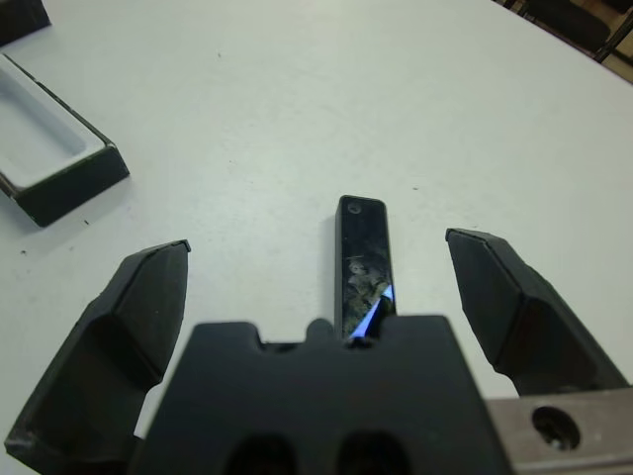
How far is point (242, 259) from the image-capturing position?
0.492 feet

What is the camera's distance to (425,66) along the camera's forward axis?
0.933 feet

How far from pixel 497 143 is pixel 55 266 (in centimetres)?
30.8

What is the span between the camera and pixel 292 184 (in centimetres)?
18.1

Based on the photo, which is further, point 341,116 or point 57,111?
point 341,116

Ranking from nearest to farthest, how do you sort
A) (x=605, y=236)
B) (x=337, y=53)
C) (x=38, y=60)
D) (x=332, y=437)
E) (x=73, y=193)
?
(x=332, y=437), (x=73, y=193), (x=38, y=60), (x=605, y=236), (x=337, y=53)

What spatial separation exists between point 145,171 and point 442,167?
0.196 metres

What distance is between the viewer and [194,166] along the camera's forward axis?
0.172 m

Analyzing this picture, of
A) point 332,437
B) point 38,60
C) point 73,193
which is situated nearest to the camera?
point 332,437

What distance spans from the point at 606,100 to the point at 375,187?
357 millimetres

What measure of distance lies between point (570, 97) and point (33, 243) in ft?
1.555

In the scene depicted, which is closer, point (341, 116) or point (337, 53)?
point (341, 116)

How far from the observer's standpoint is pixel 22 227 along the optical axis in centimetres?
13.4

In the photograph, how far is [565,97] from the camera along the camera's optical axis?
0.315 meters

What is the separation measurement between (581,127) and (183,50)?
37.5 centimetres

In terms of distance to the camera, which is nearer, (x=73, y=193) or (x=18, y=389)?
(x=18, y=389)

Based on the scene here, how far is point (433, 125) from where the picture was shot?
9.56 inches

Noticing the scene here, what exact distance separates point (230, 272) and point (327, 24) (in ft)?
0.912

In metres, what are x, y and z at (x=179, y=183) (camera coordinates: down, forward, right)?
(-0.039, 0.164, -0.082)

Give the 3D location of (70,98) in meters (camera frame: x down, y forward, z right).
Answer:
(-0.096, 0.177, -0.158)

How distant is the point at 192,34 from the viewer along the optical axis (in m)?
0.235

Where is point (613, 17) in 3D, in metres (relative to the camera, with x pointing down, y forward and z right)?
(-1.259, 1.445, 1.525)

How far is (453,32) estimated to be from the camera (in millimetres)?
333
